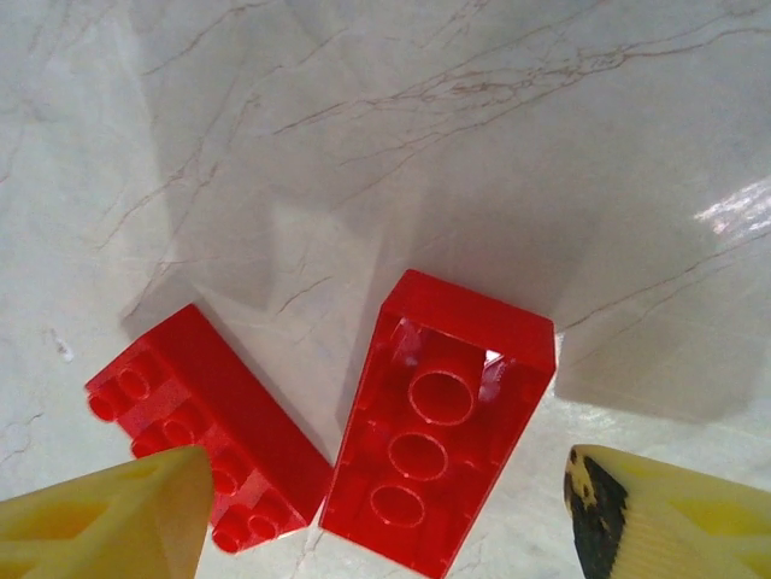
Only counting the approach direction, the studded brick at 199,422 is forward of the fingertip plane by 2.2 centimeters.
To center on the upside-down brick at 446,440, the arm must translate right.
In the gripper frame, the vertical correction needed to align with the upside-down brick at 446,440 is 0.5 centimeters up.
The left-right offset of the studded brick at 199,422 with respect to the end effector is 4.6 centimeters to the left.
